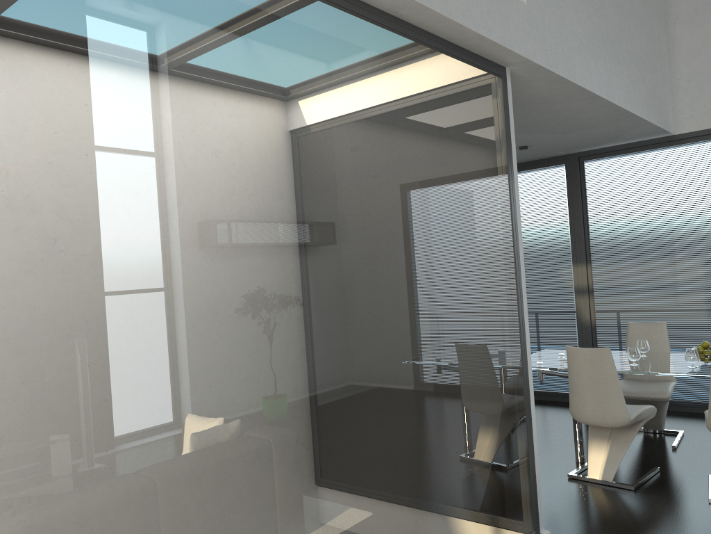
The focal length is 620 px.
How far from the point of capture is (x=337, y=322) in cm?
231

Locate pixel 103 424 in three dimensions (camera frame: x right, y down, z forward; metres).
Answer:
(-0.65, 0.41, 1.60)

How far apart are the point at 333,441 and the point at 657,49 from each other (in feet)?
16.9

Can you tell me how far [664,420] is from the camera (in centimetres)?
529

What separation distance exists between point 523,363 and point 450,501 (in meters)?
0.99

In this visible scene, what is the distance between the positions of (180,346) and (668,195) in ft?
18.6

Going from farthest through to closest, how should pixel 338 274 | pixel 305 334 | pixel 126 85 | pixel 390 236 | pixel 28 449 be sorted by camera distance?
1. pixel 390 236
2. pixel 338 274
3. pixel 305 334
4. pixel 126 85
5. pixel 28 449

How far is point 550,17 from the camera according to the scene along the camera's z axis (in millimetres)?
3703

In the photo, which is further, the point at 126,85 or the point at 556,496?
the point at 556,496

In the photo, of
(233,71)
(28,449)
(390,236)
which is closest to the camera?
(28,449)

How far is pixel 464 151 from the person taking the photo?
312 cm

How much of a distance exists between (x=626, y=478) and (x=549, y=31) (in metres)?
3.07

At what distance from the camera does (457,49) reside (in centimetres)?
312

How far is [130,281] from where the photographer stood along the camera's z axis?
1.68m

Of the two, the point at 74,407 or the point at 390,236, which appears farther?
the point at 390,236

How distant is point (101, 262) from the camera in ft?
5.30

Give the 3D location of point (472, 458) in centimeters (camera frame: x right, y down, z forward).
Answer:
(57, 93, 300)

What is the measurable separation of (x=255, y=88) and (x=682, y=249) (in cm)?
532

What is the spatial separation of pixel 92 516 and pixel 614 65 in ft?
14.9

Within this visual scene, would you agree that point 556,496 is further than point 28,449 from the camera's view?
Yes

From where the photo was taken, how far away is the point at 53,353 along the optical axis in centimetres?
151

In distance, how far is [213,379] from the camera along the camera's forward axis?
6.12 feet

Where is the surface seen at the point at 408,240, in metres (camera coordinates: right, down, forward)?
(0.23, -0.11, 2.70)
